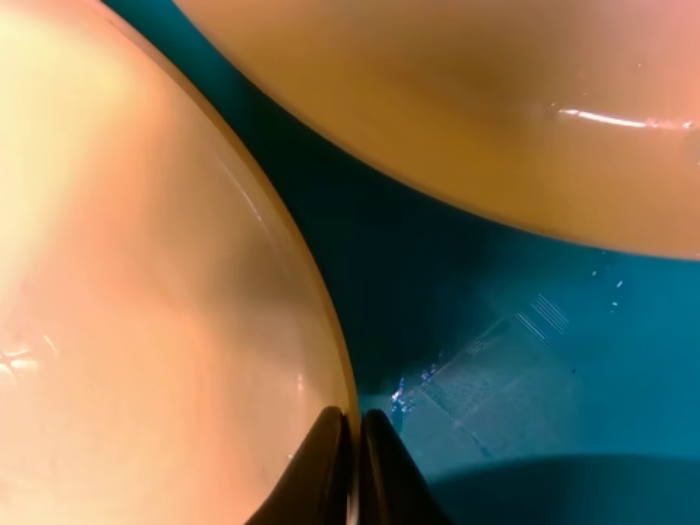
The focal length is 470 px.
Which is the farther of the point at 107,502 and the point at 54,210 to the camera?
the point at 107,502

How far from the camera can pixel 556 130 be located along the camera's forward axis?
82mm

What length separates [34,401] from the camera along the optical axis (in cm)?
11.8

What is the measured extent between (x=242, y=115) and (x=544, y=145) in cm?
5.6

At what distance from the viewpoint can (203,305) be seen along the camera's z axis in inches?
4.03

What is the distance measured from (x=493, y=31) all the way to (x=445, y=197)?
2.9 cm

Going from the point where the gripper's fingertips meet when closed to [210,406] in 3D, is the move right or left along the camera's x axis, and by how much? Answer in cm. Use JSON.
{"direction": "left", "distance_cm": 3.2}

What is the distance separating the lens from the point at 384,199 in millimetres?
94

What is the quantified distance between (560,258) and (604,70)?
3.4 centimetres

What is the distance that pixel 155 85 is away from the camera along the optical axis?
0.297ft

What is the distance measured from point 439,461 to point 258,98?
0.294ft

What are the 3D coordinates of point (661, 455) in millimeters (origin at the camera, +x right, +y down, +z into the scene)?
(68, 42, 102)

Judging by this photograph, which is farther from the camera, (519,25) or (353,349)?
(353,349)

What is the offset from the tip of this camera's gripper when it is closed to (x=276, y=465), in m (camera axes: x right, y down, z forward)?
(-0.018, 0.014, 0.017)

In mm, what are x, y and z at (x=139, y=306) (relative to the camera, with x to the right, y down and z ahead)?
(-47, 10, 106)

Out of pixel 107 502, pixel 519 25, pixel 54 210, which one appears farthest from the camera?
pixel 107 502

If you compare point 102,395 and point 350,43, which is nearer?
point 350,43

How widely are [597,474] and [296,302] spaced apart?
0.255 feet

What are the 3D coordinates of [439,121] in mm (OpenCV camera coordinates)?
(16, -25, 83)

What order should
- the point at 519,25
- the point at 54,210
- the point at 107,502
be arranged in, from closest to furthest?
the point at 519,25 < the point at 54,210 < the point at 107,502

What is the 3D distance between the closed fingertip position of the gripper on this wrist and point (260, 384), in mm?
24

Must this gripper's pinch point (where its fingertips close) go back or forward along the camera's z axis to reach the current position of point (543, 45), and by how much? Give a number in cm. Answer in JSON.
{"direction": "back", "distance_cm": 1.8}

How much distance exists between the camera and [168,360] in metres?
0.11

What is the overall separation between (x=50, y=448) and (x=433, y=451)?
0.322ft

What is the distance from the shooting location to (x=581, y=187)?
8.5 centimetres

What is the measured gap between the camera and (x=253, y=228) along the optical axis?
95 millimetres

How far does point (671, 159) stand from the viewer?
3.19 inches
